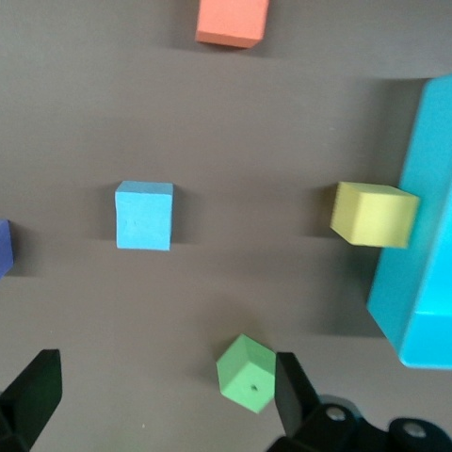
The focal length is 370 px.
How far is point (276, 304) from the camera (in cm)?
49.3
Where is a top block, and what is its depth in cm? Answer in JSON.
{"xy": [227, 23], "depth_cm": 33.2}
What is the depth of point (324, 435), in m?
0.095
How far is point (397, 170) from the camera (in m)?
0.442
